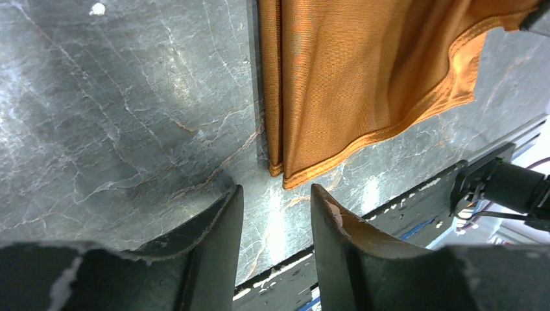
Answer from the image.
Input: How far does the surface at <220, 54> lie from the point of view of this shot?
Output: Around 0.120 meters
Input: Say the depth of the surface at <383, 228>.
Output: Around 0.285 meters
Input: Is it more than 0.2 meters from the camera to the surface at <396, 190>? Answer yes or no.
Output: Yes
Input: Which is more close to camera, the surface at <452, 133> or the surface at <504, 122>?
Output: The surface at <452, 133>
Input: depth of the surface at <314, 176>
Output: Around 0.179 meters
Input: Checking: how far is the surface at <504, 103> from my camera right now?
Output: Around 0.376 meters
